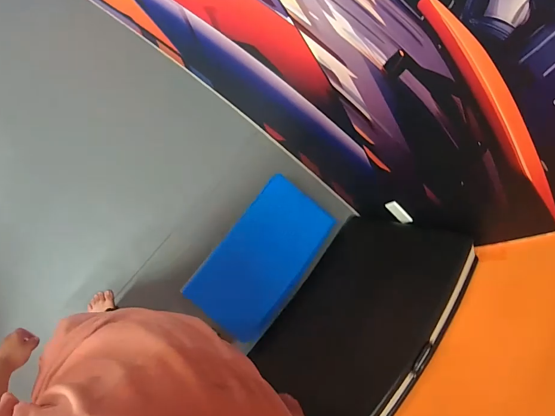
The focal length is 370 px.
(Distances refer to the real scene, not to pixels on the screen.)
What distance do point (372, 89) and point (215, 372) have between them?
925 millimetres

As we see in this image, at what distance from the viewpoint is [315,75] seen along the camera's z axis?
3.796 ft

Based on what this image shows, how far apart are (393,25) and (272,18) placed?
0.397 m

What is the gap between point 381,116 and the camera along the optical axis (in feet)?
3.771

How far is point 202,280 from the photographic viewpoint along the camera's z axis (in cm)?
137.0

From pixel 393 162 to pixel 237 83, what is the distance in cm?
72.2

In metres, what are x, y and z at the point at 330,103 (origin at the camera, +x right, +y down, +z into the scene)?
(0.195, -0.355, 1.238)

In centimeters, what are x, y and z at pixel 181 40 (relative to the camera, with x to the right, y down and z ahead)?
(-38.3, -71.2, 140.4)

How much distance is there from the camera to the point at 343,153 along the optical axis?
1.425 meters

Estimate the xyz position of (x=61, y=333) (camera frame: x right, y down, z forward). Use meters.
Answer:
(-0.382, 0.249, 0.570)

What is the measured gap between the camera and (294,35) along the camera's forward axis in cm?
104.9

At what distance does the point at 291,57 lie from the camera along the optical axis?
1.150m

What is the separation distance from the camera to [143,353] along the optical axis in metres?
0.421

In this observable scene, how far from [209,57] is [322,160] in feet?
2.120

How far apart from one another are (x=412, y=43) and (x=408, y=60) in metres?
0.073

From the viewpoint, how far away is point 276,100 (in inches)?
54.82

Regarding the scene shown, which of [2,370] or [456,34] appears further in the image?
[456,34]

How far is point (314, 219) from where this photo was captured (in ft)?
5.419

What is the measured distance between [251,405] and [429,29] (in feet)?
2.789
